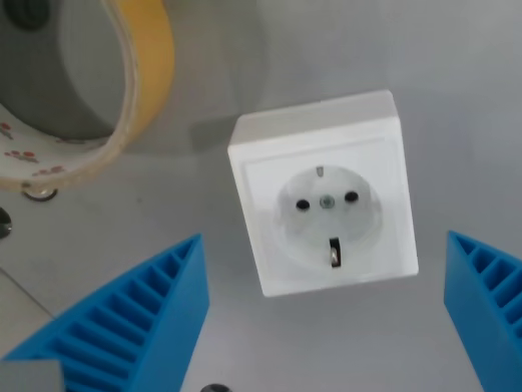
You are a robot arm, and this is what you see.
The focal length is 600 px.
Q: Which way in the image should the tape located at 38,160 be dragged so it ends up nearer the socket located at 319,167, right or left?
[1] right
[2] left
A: 1
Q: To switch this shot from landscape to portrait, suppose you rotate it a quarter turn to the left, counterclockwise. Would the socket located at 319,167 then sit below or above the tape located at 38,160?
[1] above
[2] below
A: 1
